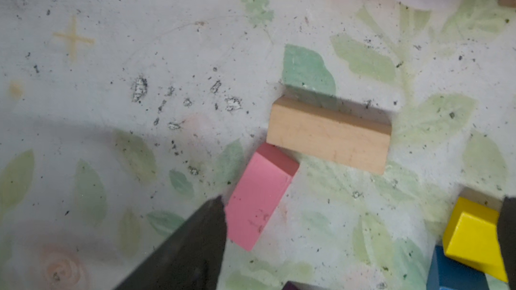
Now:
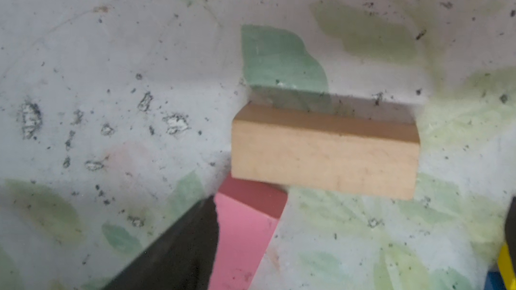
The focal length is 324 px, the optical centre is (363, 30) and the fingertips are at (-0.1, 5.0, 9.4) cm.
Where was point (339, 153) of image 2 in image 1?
[337, 135]
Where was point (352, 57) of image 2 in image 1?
[353, 73]
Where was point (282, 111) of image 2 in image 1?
[304, 104]
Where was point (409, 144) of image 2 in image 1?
[383, 135]
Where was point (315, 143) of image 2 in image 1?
[323, 125]
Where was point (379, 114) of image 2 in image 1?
[367, 115]
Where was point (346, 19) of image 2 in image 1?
[352, 49]
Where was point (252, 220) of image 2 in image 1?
[274, 175]
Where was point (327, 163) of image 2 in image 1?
[328, 140]
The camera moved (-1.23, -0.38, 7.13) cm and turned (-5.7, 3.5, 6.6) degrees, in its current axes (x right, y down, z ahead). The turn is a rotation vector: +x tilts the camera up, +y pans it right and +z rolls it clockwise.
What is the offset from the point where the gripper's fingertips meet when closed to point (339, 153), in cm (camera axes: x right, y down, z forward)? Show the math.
Match in image 1: (337, 135)
Lens distortion: small
Corrected for the turn = (337, 135) rotated by (5.7, -3.5, -6.6) degrees = (328, 104)
Parallax in y = 104 − 153 = -49 px
Pixels from centre = 104 − 30 = 74 px
Depth = (focal length × move down − pixels from centre × move ahead) / parallax = (324 × (-0.38) − 74 × 7.13) / (-49) = (-123.12 − 527.62) / (-49) = -650.74 / (-49) = 13.3 cm
Right of the camera ≈ -1.0 cm
Down from the camera ≈ 4.7 cm
Offset = (right, down, depth) − fingertips = (-1.0, 4.7, 13.3) − (-0.1, 5.0, 9.4) = (-0.9, -0.3, 3.9) cm
Would closing now pinch that exact spot? no
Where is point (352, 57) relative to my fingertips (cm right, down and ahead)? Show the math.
Match in image 1: (353, 73)
Lens distortion: small
Corrected for the turn = (353, 73) rotated by (5.7, -3.5, -6.6) degrees = (336, 43)
Parallax in x = 336 − 352 = -16 px
Pixels from centre = 336 − 363 = -27 px
Depth = (focal length × move right − pixels from centre × move ahead) / parallax = (324 × (-1.23) − (-27) × 7.13) / (-16) = (-398.52 − (-192.51)) / (-16) = -206.01 / (-16) = 12.9 cm
Right of the camera = (x − centre x) × depth / focal length = (352 − 363) × 12.9 / 324 = -0.4 cm
Down from the camera = (y − centre y) × depth / focal length = (57 − 30) × 12.9 / 324 = 1.1 cm
Offset = (right, down, depth) − fingertips = (-0.4, 1.1, 12.9) − (-0.1, 5.0, 9.4) = (-0.3, -3.9, 3.5) cm
Would closing now pinch that exact spot? no
